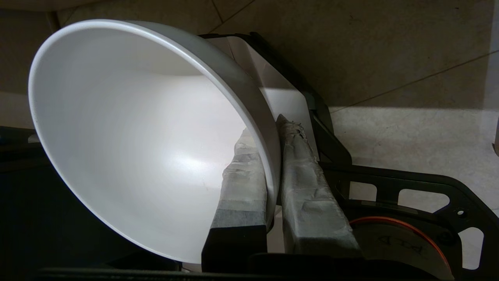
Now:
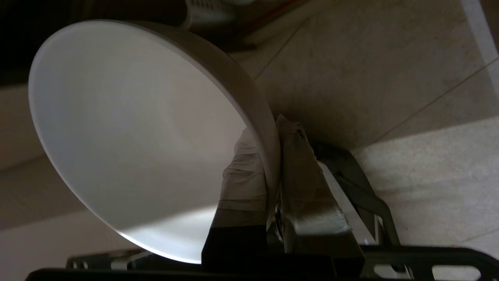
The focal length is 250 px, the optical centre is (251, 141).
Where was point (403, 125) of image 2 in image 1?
[388, 95]
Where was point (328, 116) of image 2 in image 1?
[318, 64]
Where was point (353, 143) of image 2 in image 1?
[333, 100]
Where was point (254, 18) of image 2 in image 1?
out of view
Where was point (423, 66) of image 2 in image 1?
[432, 36]
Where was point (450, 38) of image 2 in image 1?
[470, 13]
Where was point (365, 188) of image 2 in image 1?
[335, 136]
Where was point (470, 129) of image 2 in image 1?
[447, 116]
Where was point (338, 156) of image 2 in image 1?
[318, 97]
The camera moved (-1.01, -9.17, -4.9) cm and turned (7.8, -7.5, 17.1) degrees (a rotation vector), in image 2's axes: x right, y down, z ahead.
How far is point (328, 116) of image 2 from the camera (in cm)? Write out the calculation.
Same point in image 1: (318, 64)
Lens distortion: small
Corrected for the turn = (318, 64) rotated by (-7.8, 7.5, -17.1) degrees = (330, 76)
Parallax in y = 76 - 116 = -40 px
Pixels from centre = 76 - 141 = -65 px
Depth = (focal length · move down - pixels from centre · move ahead) / parallax = (250 · (-9.17) - (-65) · (-4.9)) / (-40) = (-2292.5 - 318.5) / (-40) = -2611 / (-40) = 65.3 cm
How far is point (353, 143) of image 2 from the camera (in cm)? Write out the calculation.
Same point in image 1: (333, 100)
Lens distortion: small
Corrected for the turn = (333, 100) rotated by (-7.8, 7.5, -17.1) degrees = (357, 105)
Parallax in y = 105 - 143 = -38 px
Pixels from centre = 105 - 141 = -36 px
Depth = (focal length · move down - pixels from centre · move ahead) / parallax = (250 · (-9.17) - (-36) · (-4.9)) / (-38) = (-2292.5 - 176.4) / (-38) = -2468.9 / (-38) = 65.0 cm
